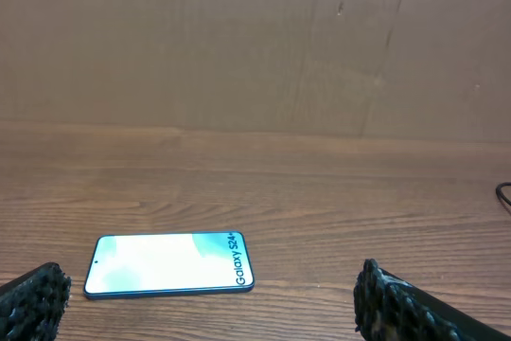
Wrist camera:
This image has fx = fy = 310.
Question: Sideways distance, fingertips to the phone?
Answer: 4.1 cm to the left

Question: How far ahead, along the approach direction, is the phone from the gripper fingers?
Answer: 16.1 cm

